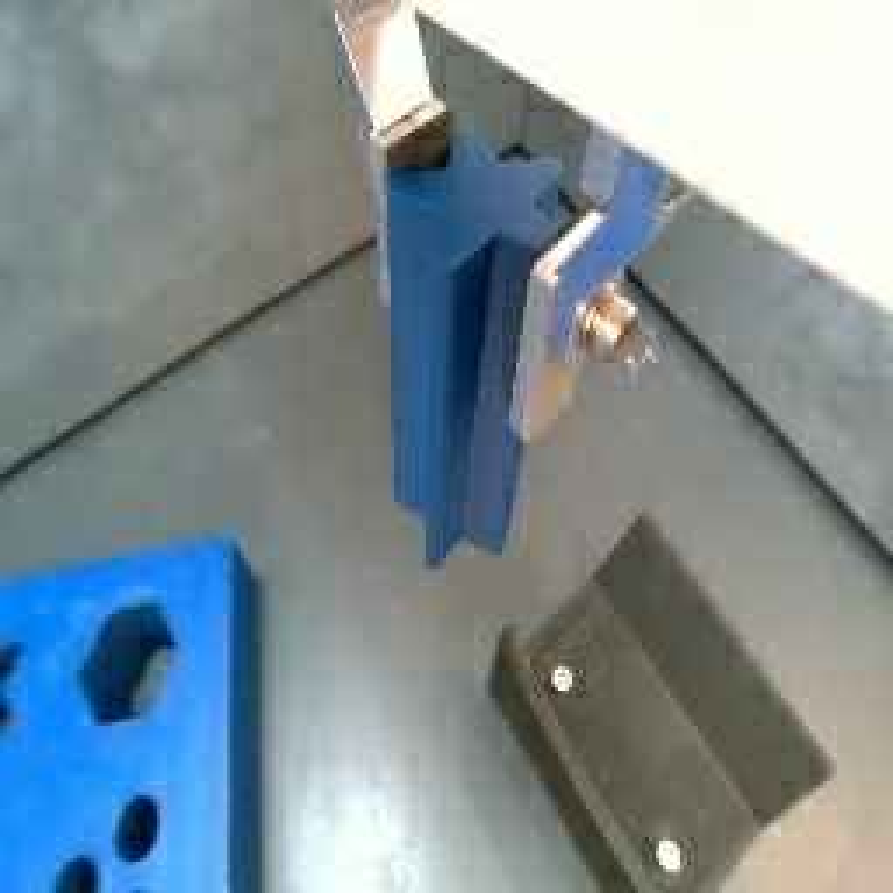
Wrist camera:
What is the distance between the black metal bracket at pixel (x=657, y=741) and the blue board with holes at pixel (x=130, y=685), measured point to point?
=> 10.9 inches
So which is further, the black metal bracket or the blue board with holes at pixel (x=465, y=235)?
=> the black metal bracket
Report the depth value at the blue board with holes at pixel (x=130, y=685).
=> 11.3 inches
